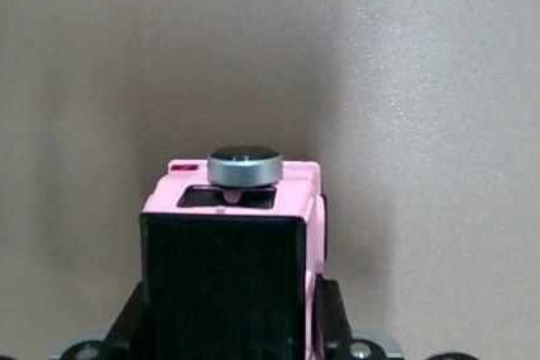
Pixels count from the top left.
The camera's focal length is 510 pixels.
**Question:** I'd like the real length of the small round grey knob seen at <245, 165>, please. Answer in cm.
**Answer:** 1.9

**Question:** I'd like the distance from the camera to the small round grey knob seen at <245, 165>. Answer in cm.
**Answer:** 12.9

